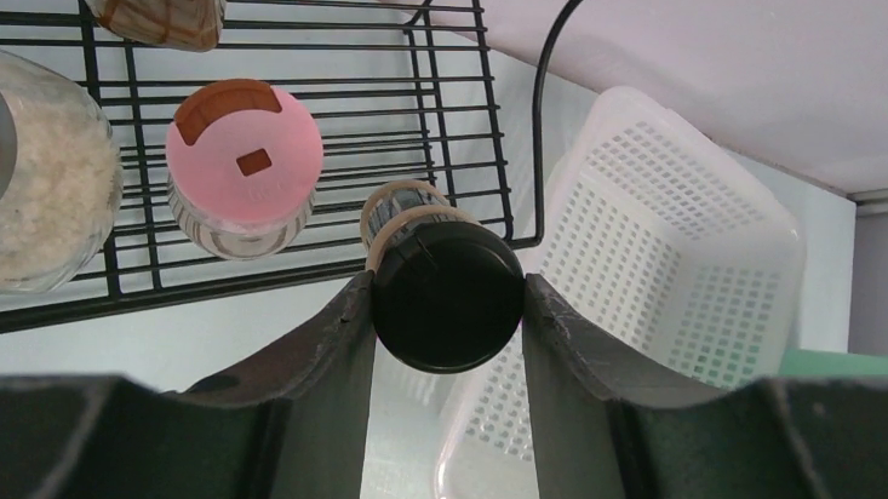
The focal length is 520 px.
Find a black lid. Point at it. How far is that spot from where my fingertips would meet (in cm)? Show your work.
Where the fingertips would meet: pixel (453, 286), depth: about 14.9 cm
Black lid: pixel (446, 304), depth: about 14.0 cm
Forward = object depth - fingertip depth = 14.0 - 14.9 = -0.9 cm
Right of the fingertips: about -0.2 cm
Down from the fingertips: about 0.4 cm
Distance = sqrt(forward^2 + right^2 + down^2) = sqrt((-0.9)^2 + (-0.2)^2 + 0.4^2) = 1.0 cm
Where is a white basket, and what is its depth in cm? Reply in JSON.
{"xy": [671, 252], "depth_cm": 54.9}
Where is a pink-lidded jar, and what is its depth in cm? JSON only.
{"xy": [242, 135], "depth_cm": 16.1}
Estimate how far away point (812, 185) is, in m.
0.659
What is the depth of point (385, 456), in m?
0.418
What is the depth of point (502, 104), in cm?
49.1
